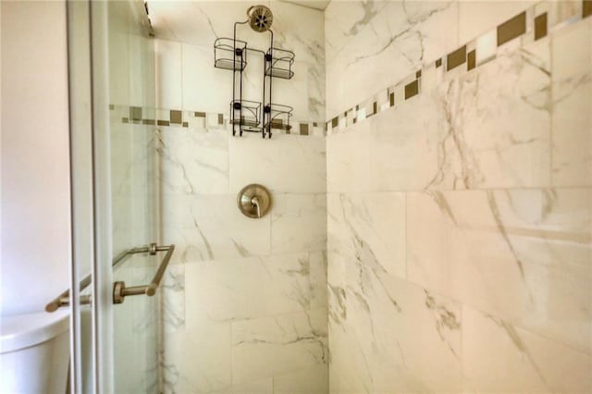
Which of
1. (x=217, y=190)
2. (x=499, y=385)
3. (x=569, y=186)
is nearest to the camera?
(x=569, y=186)

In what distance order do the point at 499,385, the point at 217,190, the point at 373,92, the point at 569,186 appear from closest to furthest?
the point at 569,186, the point at 499,385, the point at 373,92, the point at 217,190

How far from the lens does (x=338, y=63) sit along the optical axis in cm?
134

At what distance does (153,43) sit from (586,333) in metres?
1.67

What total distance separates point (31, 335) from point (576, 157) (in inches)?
65.3

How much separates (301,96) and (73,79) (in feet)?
3.58

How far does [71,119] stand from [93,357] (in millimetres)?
450

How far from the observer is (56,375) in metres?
0.98

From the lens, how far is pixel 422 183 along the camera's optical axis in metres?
0.83

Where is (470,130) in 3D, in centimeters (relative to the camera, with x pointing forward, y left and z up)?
(68, -46, 17)

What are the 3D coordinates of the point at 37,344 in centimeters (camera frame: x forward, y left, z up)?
(96, 95, -54)

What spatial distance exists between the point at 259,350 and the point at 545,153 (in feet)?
4.55

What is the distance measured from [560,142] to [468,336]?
0.52 metres

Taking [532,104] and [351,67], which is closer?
[532,104]

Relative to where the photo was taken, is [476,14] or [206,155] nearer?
[476,14]

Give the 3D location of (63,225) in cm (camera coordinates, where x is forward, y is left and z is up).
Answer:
(117, 105, -13)

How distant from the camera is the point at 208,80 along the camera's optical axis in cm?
126

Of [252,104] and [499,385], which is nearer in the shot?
[499,385]

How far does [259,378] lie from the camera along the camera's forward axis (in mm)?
1343

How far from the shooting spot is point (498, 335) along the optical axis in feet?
2.07

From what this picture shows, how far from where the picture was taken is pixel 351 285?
4.08 feet

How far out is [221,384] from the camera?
1280 mm

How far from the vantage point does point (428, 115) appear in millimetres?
814
